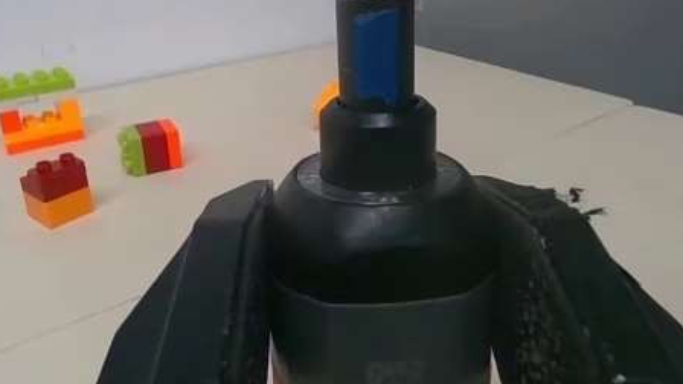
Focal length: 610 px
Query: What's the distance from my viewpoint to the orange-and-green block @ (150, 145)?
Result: about 43.8cm
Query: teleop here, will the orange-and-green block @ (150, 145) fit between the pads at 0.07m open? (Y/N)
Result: Y
